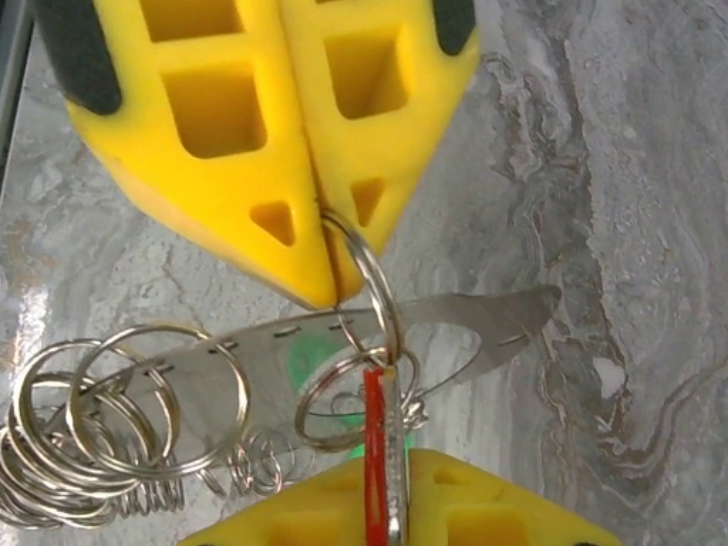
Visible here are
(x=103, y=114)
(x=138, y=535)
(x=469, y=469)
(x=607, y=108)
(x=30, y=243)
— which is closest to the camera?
(x=103, y=114)

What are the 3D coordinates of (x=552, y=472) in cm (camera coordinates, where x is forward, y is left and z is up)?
(25.5, -8.8, -9.3)

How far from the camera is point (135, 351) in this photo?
0.790 ft

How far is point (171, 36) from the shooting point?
0.069m

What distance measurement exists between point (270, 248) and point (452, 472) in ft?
0.139

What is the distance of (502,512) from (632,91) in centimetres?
39.6

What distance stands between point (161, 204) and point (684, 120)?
42.0 centimetres

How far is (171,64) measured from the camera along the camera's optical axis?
0.206ft

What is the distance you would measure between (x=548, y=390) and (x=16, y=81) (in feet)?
1.022

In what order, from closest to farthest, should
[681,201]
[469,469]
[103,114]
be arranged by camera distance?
1. [103,114]
2. [469,469]
3. [681,201]

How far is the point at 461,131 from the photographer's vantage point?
1.103 ft

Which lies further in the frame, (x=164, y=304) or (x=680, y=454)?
(x=680, y=454)

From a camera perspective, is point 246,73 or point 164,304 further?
point 164,304

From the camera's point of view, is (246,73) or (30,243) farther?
(30,243)

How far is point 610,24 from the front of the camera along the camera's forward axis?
417 mm

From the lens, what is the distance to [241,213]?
68 mm

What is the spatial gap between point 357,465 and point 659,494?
0.239m

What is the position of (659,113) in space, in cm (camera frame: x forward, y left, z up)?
(38.4, -21.0, 11.4)

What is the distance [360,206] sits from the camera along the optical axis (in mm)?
77

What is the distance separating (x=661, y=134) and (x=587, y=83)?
62 mm

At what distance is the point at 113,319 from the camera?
0.803ft

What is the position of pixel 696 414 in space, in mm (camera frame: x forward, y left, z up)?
(284, -176, -75)

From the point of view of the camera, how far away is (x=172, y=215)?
7.0cm
